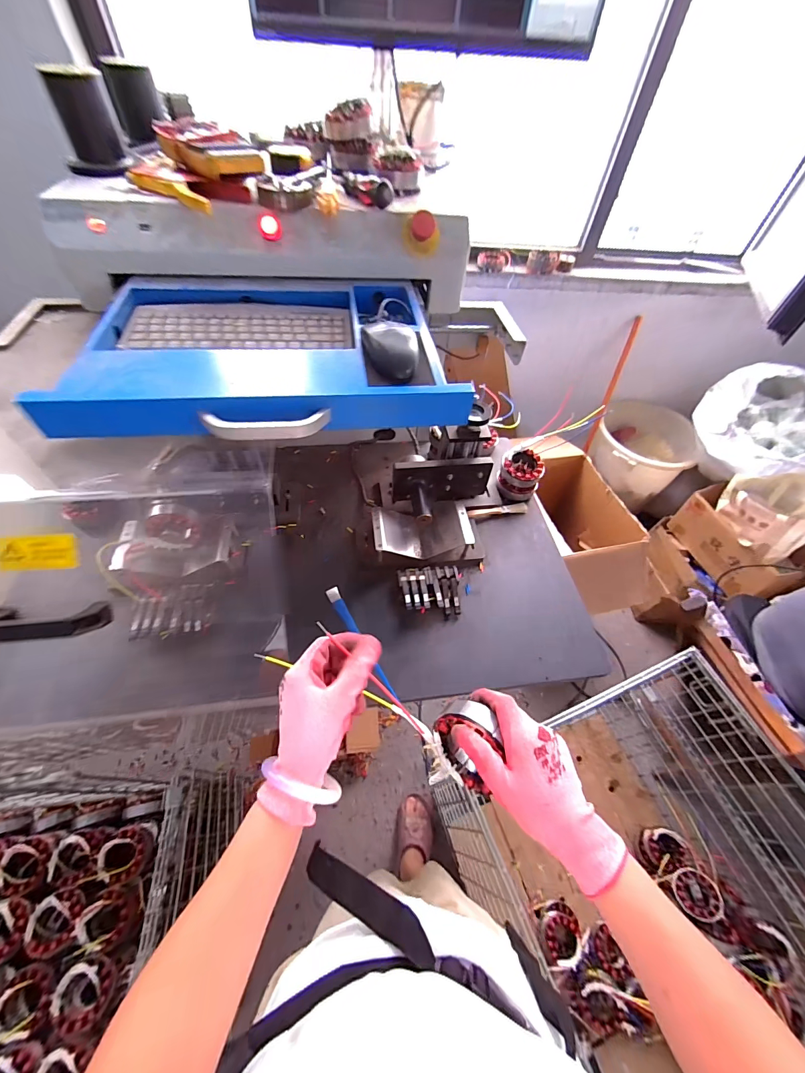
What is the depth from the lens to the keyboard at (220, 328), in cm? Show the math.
Edges: (124, 327), (351, 325)
True size parallel to the image plane ≈ 31.4 cm
Apparent size = √((351 − 124)² + (327 − 325)²) = 227 px
Focal length ≈ 380 px
Depth = focal length × true size / apparent size = 380 × 31.4 / 227 = 52.6 cm
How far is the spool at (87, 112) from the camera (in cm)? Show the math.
Edges: (65, 64), (104, 176)
True size parallel to the image plane ≈ 17.0 cm
Apparent size = √((104 − 65)² + (176 − 64)²) = 119 px
Depth = focal length × true size / apparent size = 380 × 17.0 / 119 = 54.3 cm
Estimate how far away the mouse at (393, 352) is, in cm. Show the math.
Edges: (389, 321), (390, 383)
True size parallel to the image plane ≈ 7.6 cm
Apparent size = √((390 − 389)² + (383 − 321)²) = 62 px
Depth = focal length × true size / apparent size = 380 × 7.6 / 62 = 46.6 cm
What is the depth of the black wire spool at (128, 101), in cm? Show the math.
Edges: (115, 57), (148, 144)
True size parallel to the image plane ≈ 15.4 cm
Apparent size = √((148 − 115)² + (144 − 57)²) = 93 px
Depth = focal length × true size / apparent size = 380 × 15.4 / 93 = 62.9 cm
